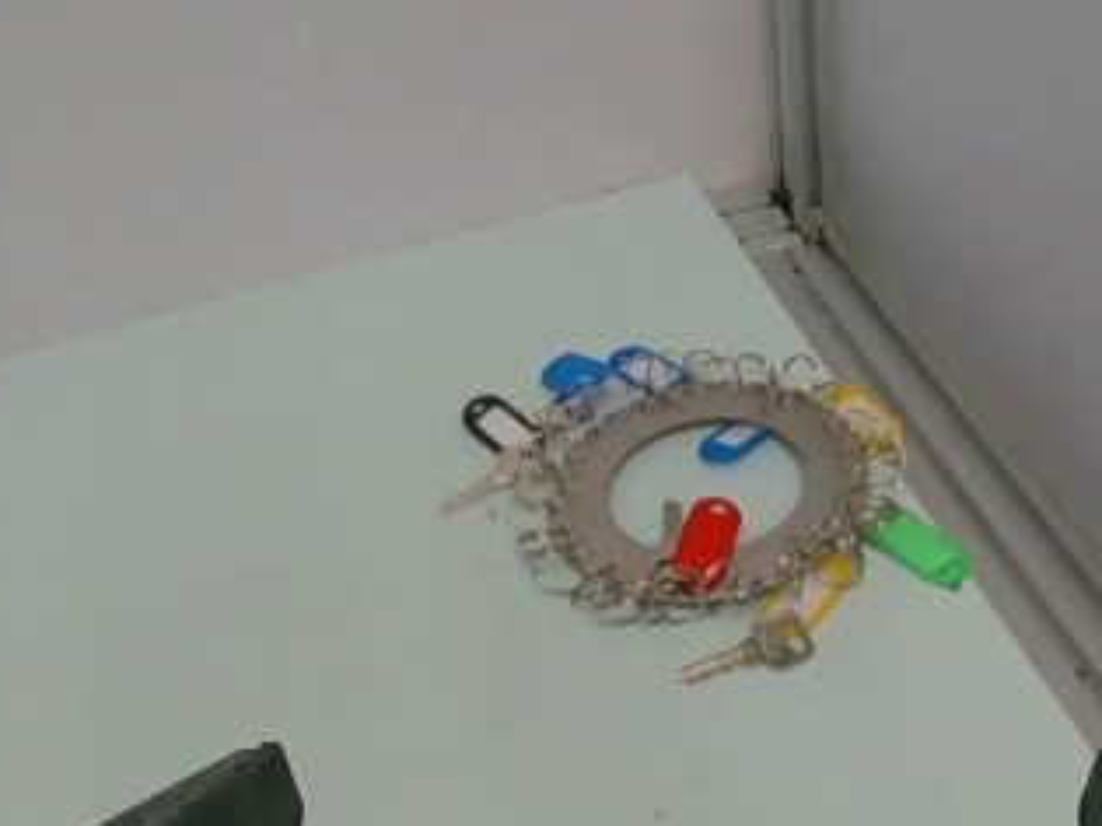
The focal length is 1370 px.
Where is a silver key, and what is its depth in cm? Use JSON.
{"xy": [778, 642], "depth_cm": 52.0}
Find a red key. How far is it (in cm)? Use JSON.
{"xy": [708, 530], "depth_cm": 55.6}
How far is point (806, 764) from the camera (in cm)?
48.4
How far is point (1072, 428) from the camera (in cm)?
58.5
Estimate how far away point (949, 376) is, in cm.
63.8
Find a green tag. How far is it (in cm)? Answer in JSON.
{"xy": [904, 537], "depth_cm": 54.6}
